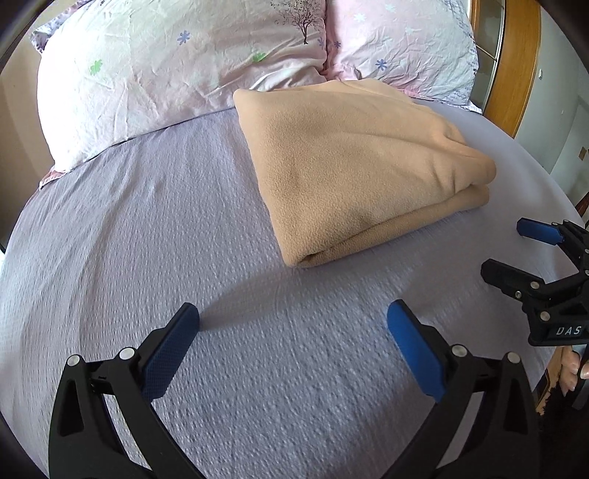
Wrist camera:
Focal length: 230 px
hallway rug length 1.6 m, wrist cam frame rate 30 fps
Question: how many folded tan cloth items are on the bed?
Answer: There is one folded tan cloth item.

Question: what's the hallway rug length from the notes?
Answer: The hallway rug is 1.6 m long.

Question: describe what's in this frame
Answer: A folded tan garment or cloth lies on a bed with a greyish-purple sheet and white printed pillows, with black gripper fingers in the foreground and another gripper at the right.

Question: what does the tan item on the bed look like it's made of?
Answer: soft fabric

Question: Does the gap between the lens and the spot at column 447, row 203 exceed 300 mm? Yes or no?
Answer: no

